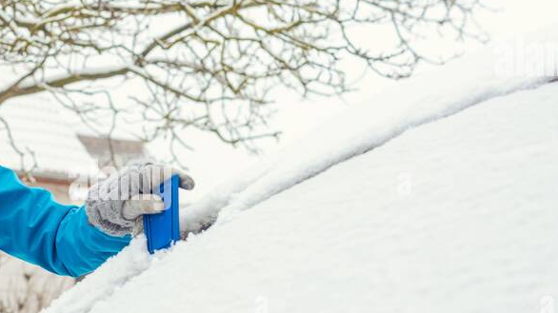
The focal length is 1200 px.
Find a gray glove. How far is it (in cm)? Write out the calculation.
Pixel: (130, 196)
Endpoints: (89, 220), (182, 168)
Span in the image = √((182 − 89)² + (220 − 168)²) = 107 px
True span ≈ 17.9 cm
Depth = focal length × true span / span in the image = 1200 × 17.9 / 107 = 200.7 cm
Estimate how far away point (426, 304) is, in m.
1.313
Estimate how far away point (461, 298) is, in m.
1.300
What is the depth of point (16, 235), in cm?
241.6
